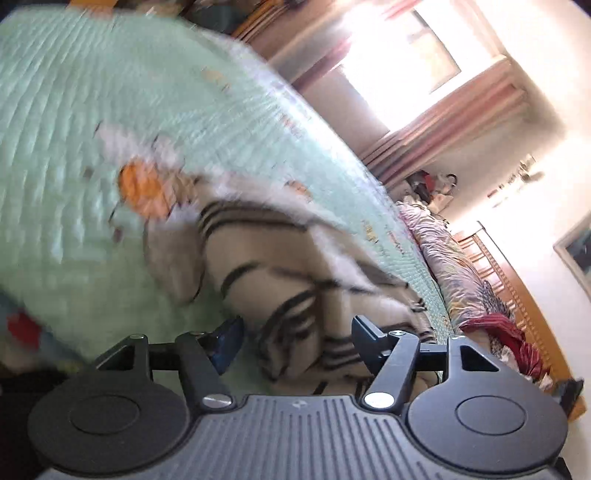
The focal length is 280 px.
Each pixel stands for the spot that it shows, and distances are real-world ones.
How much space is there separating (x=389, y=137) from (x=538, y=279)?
1771 millimetres

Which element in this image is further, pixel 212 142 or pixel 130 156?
pixel 212 142

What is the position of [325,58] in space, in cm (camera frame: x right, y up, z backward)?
(19.9, 162.2, -187.3)

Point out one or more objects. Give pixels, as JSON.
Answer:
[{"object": "garment", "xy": [303, 295]}]

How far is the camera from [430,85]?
8.002 feet

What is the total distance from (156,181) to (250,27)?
7.157ft

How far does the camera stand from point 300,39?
1717 millimetres

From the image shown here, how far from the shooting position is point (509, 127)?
2167mm

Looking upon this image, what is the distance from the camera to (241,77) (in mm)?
588

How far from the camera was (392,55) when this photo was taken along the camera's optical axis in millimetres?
2040

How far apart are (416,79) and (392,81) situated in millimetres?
299

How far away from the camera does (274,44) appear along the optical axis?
67.55 inches

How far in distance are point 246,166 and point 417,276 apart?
2.486ft

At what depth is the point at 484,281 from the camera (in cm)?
121.1

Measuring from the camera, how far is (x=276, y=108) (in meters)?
0.672

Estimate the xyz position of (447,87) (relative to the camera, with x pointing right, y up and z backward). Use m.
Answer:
(1.457, 1.657, -2.100)

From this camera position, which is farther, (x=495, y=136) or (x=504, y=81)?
(x=495, y=136)

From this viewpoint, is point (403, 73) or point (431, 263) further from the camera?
point (403, 73)
